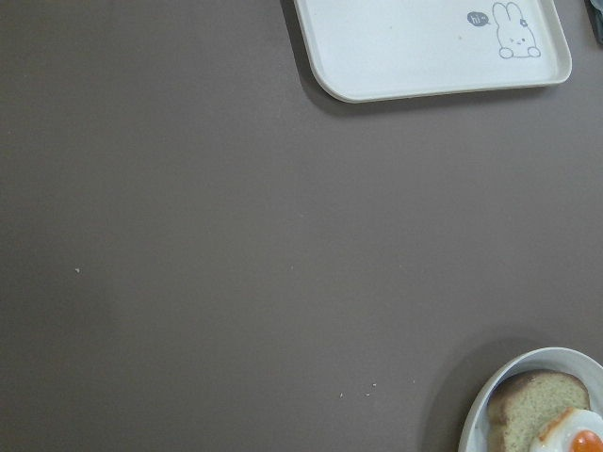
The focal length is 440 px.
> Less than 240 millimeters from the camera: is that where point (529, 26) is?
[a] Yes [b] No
b
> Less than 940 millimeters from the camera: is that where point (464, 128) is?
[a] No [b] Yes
b
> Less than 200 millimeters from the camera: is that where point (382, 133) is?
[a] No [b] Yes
a
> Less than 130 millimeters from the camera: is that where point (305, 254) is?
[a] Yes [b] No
b
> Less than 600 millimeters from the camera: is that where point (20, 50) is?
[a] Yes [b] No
a
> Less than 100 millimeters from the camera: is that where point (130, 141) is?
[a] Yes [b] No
b
